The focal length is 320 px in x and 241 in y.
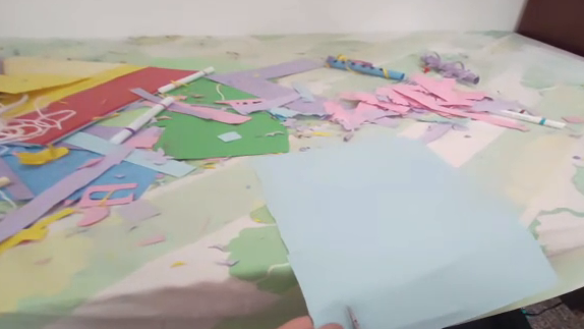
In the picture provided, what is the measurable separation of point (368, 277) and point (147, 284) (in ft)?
0.493

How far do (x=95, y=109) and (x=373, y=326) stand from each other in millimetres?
478

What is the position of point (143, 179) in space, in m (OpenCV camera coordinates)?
(-0.134, 0.024, 0.356)

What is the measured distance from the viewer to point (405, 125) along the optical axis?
1.337ft

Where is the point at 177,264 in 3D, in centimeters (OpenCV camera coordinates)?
(-8.1, 9.5, 24.3)

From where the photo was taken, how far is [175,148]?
1.317 ft

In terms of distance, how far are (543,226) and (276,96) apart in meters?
0.422

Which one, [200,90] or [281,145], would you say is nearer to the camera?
[281,145]

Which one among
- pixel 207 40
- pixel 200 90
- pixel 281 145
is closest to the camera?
pixel 281 145

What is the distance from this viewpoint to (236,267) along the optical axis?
0.750 ft

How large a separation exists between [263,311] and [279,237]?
0.273 feet

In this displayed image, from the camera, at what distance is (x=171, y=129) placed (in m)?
0.442

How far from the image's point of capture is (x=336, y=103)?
1.584 feet

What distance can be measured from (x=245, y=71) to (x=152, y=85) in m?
0.149

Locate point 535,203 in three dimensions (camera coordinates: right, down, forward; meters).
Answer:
(0.216, 0.040, 0.242)

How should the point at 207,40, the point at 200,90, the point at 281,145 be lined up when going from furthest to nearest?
the point at 207,40, the point at 200,90, the point at 281,145

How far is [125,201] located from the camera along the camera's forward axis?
1.072 feet

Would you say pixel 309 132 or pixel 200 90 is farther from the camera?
pixel 200 90

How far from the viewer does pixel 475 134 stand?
37.1 cm

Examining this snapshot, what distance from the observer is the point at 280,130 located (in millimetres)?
423

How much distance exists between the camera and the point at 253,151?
1.258 feet

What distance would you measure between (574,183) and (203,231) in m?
0.349
